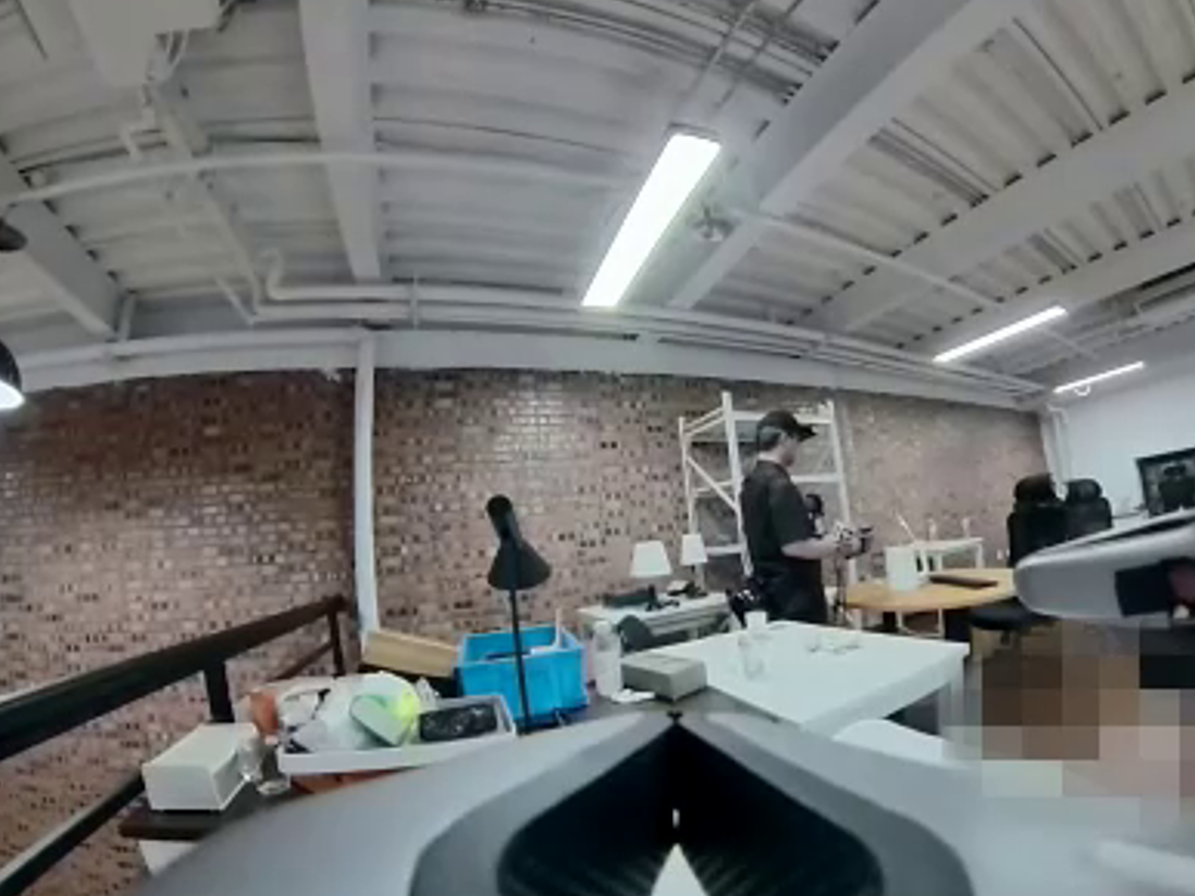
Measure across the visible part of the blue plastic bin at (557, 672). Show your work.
Real size ≈ 28.6 cm
Edges: (458, 673), (582, 673)
Size in pixels = 582 - 458 = 124 px
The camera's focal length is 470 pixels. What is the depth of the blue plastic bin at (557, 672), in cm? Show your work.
Depth = focal length · real size / size in pixels = 470 · 28.6 / 124 = 108.4 cm
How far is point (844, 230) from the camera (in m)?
2.756
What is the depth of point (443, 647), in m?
1.068
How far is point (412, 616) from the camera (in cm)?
250.1
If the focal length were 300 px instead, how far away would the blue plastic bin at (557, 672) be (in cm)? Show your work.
Depth = focal length · real size / size in pixels = 300 · 28.6 / 124 = 69.2 cm
